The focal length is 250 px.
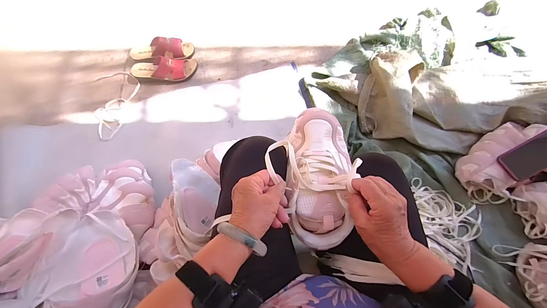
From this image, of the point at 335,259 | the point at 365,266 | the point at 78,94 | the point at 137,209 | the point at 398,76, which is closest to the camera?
the point at 365,266

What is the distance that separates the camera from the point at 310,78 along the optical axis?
90.8 cm

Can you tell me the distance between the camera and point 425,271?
0.29 m

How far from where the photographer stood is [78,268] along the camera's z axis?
0.55 m

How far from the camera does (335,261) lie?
1.372 feet

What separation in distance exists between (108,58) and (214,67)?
1.314 feet

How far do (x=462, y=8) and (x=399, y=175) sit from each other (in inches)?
38.62

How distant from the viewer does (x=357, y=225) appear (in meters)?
0.33

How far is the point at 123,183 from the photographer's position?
69.1 cm

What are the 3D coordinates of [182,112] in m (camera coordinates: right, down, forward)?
(-0.316, -0.143, 0.877)

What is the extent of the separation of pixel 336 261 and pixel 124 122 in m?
0.81

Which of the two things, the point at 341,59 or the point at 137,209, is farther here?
the point at 341,59

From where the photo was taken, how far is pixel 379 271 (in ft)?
1.18

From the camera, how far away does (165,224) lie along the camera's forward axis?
2.096 feet

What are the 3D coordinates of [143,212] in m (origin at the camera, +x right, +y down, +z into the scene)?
(-0.339, 0.152, 0.658)

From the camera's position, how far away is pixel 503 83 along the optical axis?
0.85 m

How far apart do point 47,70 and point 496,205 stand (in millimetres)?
1600

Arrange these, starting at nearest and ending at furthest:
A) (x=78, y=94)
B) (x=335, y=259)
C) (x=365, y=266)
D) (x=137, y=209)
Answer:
(x=365, y=266) → (x=335, y=259) → (x=137, y=209) → (x=78, y=94)

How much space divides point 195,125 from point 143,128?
17.6cm

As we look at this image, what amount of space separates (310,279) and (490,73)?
37.95 inches

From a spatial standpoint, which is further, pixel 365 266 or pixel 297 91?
pixel 297 91

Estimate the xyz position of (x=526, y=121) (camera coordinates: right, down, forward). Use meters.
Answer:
(0.752, -0.097, 0.754)
